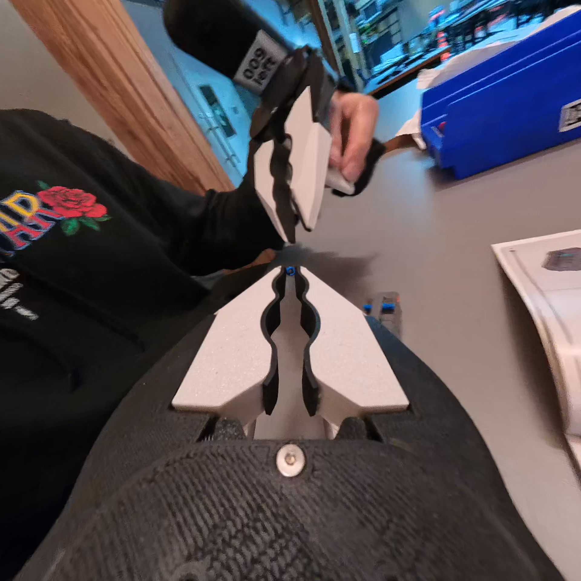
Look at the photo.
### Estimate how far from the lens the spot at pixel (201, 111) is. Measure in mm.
3796 millimetres

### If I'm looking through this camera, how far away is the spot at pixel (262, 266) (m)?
0.516 metres

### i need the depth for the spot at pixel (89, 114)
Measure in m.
2.461 metres

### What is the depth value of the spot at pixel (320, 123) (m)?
0.149 metres

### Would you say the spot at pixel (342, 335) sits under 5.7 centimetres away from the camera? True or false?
false

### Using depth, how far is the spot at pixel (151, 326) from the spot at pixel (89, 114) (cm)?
337.9 centimetres

